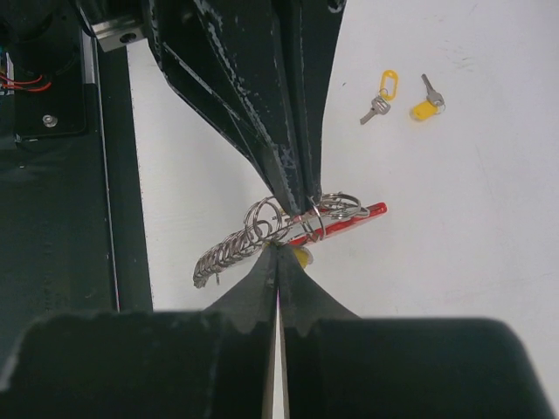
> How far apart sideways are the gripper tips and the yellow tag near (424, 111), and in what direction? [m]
right: 0.197m
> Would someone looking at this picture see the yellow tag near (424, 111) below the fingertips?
no
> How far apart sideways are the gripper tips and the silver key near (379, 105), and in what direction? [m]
right: 0.134m
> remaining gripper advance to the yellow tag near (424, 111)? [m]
~0.321m
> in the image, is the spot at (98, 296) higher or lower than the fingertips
lower
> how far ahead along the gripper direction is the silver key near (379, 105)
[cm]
~32.3cm
